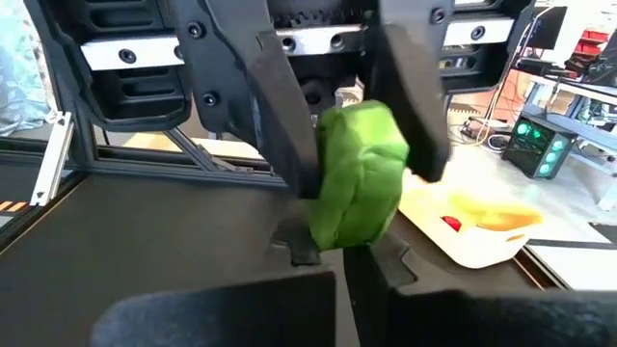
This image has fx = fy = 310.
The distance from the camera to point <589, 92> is two thousand eight hundred thirty millimetres.
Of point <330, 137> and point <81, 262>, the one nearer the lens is point <330, 137>.
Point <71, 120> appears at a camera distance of five hundred nineteen millimetres.
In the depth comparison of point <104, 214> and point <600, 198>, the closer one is point <104, 214>.
